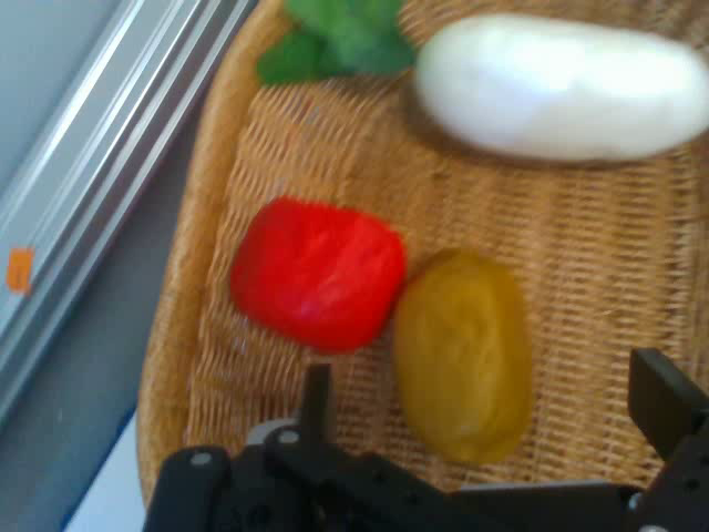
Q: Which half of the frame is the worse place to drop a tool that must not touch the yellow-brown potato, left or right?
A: Right.
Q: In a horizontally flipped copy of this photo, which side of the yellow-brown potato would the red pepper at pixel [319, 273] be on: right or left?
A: Right.
